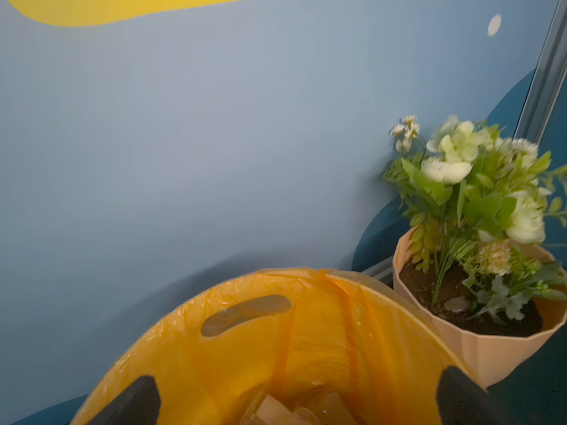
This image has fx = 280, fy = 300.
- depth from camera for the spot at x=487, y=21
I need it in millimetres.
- 397 millimetres
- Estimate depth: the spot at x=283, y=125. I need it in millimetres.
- 325 millimetres
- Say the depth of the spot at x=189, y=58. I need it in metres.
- 0.255 metres
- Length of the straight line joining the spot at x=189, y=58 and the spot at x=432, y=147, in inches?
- 11.4 inches
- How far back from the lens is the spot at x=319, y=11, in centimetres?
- 28.8 centimetres
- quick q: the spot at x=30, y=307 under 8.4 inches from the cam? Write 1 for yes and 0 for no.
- 0
